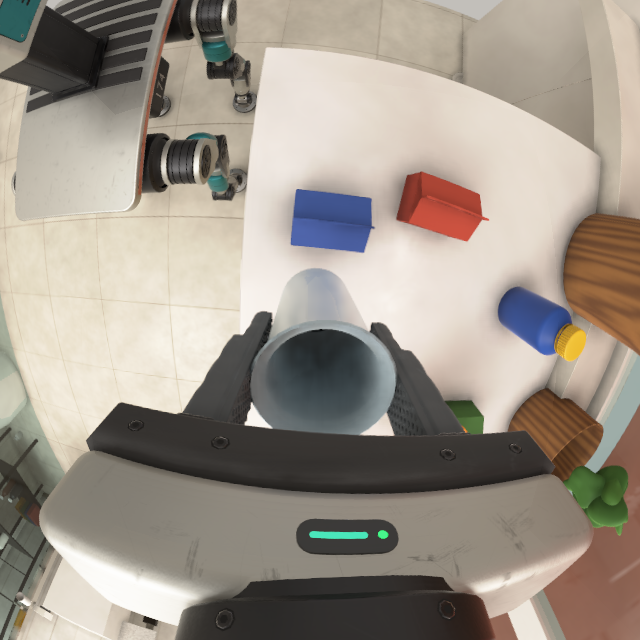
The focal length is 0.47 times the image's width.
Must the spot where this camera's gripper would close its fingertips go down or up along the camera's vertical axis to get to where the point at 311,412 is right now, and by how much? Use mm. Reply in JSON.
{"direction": "down", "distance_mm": 41}

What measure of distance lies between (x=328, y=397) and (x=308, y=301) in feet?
0.189

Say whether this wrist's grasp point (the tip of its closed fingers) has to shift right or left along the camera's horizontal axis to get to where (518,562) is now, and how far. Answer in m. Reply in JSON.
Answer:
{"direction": "right", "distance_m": 0.039}

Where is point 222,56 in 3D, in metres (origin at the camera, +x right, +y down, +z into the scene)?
(-0.222, -0.599, 0.481)

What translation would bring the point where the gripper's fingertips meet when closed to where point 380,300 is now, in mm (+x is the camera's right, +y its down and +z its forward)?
(78, -34, 180)

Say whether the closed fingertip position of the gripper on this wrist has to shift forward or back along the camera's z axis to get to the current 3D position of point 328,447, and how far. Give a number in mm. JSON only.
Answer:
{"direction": "back", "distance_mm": 137}

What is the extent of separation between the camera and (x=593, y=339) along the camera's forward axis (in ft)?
1.252

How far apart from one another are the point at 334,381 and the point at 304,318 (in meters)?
0.065

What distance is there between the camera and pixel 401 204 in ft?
1.103

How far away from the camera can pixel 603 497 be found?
25.5cm

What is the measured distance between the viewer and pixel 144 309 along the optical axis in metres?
1.270

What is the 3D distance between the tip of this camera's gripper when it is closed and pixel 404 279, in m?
0.211

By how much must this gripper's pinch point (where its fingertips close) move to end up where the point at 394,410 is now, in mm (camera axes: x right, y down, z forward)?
(34, 33, -74)

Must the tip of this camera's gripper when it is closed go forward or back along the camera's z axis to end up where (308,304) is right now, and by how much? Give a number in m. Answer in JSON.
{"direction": "back", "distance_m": 0.052}

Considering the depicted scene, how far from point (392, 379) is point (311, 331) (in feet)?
0.446

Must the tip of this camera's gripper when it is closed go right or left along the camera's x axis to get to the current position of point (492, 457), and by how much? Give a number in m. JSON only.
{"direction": "right", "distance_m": 0.047}

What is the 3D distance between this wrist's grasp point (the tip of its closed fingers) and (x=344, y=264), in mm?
180

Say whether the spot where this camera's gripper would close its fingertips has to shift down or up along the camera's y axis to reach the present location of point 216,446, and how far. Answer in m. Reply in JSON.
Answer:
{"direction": "down", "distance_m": 0.021}

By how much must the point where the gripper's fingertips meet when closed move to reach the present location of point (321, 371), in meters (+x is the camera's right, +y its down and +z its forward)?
(0.001, 0.025, -0.006)

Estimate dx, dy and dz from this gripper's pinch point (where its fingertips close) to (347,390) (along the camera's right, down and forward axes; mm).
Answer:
(16, 32, -36)
